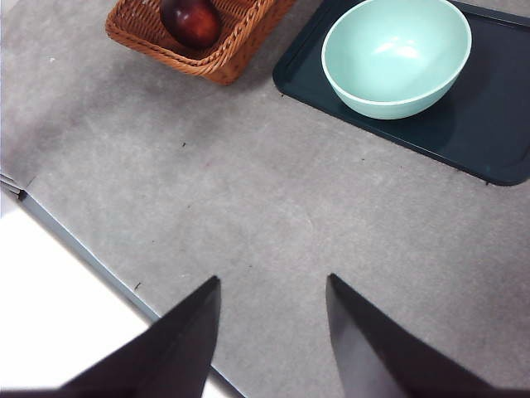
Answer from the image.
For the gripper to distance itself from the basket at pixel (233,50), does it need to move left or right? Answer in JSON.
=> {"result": "right"}
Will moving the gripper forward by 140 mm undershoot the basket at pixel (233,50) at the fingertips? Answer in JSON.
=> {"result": true}
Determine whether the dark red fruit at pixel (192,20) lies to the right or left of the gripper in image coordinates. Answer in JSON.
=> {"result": "left"}
